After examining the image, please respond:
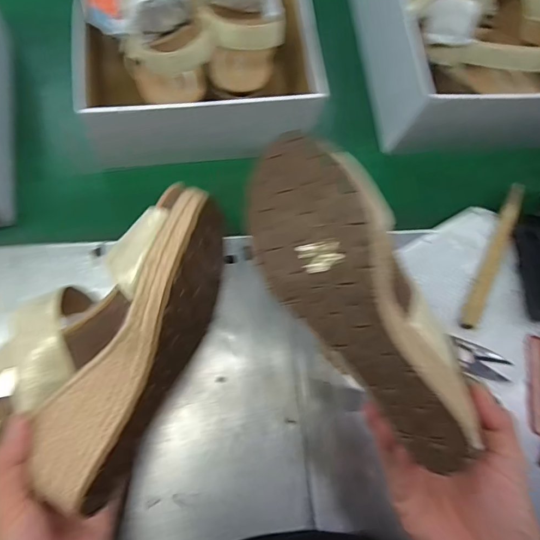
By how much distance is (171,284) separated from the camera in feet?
0.89

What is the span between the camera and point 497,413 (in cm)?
31.8

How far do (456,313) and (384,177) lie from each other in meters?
0.19

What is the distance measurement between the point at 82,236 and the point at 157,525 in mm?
301

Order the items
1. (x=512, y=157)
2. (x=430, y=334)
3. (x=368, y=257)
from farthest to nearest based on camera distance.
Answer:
1. (x=512, y=157)
2. (x=430, y=334)
3. (x=368, y=257)

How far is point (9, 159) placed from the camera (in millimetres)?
421

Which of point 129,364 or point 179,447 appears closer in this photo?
point 129,364

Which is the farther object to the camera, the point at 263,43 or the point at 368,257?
the point at 263,43

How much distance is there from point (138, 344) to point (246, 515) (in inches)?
8.11

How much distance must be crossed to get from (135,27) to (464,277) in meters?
0.42

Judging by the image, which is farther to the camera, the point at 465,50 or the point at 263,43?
the point at 465,50

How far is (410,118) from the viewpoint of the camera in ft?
1.51

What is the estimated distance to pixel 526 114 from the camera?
21.50 inches

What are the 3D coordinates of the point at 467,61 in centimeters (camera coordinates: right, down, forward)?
(19.8, -21.7, 46.3)

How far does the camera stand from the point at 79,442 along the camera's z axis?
269 millimetres

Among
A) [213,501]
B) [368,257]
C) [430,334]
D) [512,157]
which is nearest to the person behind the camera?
[368,257]

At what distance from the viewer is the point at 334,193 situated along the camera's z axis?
0.904 ft

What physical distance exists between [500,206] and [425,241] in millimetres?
97

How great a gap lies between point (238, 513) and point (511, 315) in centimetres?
33.1

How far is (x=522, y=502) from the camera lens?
307 mm

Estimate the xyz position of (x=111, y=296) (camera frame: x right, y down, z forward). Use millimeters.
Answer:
(-108, 18, 274)

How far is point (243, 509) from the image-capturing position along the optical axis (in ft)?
1.28

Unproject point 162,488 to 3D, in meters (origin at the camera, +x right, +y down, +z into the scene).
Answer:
(-0.098, 0.192, 0.379)
